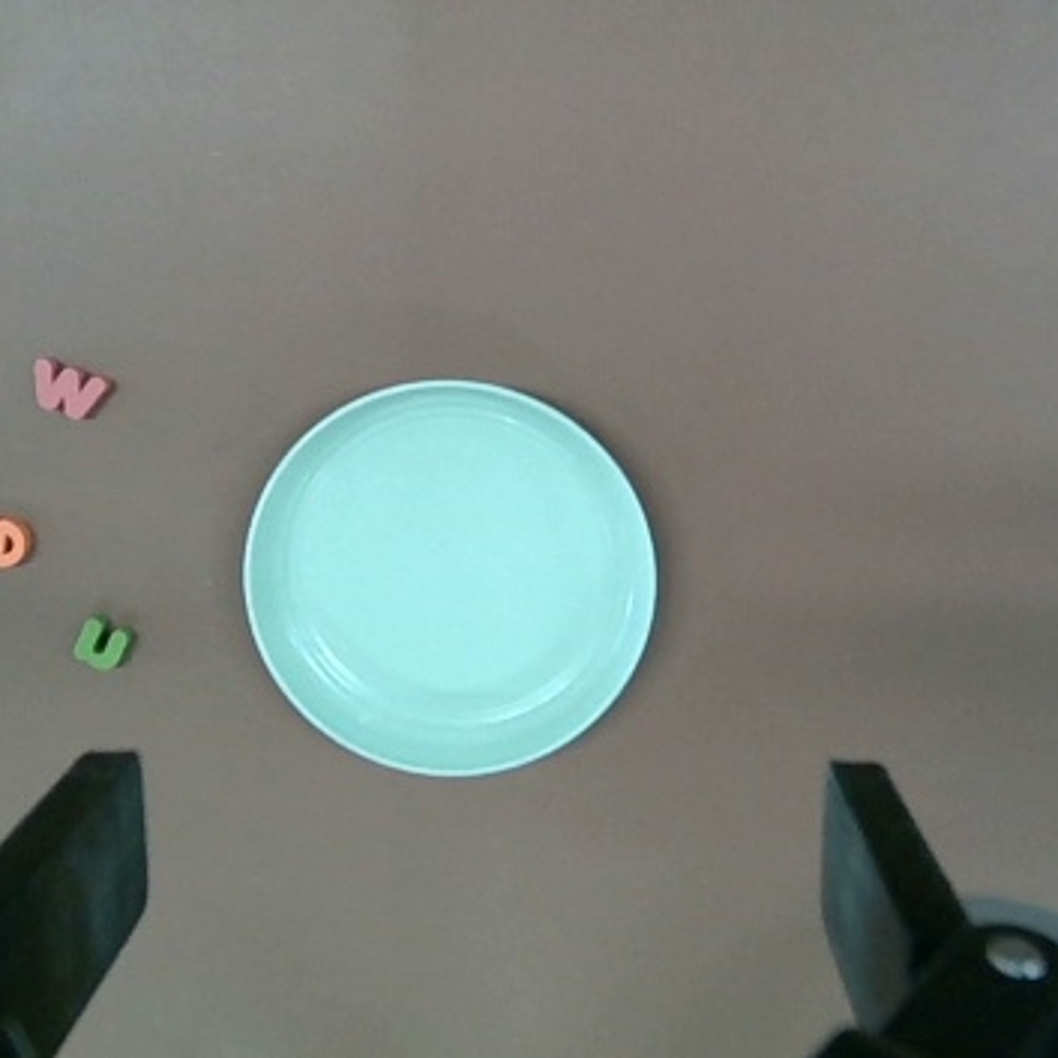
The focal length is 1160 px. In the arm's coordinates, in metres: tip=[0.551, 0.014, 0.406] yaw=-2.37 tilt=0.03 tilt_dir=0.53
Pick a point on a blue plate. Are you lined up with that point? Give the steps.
Blue plate: at (448, 552)
Going straight down, the gripper lands at: (563, 394)
Offset right in the image ≈ -0.058 m
Offset up in the image ≈ -0.079 m
Image right, in the arm's axes = (cos(yaw), sin(yaw)) = (cos(-2.37), sin(-2.37)) = (-0.717, -0.697)
Image up, in the arm's axes = (-sin(yaw), cos(yaw)) = (0.697, -0.717)
Move = offset right · image right + offset up · image up = -0.058 · (-0.717, -0.697) + (-0.079) · (0.697, -0.717) = (-0.013, 0.097) m
Target = tip + move = (0.551, 0.014) + (-0.013, 0.097) = (0.538, 0.111) m
Length of the move = √((-0.013)² + 0.097²) = 0.098 m
Lined up (within 0.02 m)? 0.098 ≥ 0.02, so no
